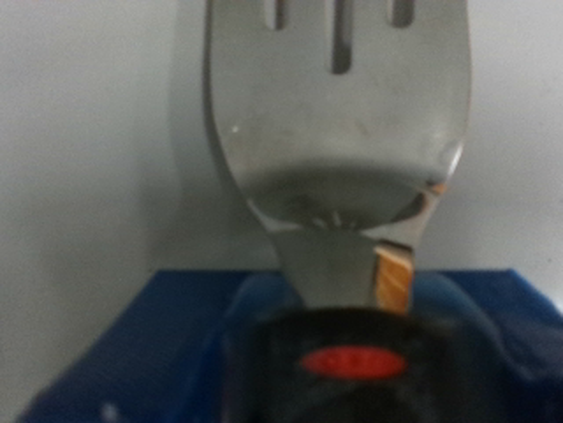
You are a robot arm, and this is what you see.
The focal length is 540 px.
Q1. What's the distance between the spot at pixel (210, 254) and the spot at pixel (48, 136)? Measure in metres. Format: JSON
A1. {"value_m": 0.039}

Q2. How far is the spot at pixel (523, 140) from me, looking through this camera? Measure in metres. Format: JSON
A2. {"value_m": 0.107}

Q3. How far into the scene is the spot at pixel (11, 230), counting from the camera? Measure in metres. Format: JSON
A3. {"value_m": 0.106}

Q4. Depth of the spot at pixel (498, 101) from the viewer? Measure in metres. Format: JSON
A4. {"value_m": 0.106}

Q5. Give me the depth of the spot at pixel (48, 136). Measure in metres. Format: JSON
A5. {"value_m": 0.105}

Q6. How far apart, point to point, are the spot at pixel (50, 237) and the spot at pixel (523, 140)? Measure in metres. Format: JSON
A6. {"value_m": 0.095}

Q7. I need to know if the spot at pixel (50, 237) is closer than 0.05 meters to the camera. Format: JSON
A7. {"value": false}

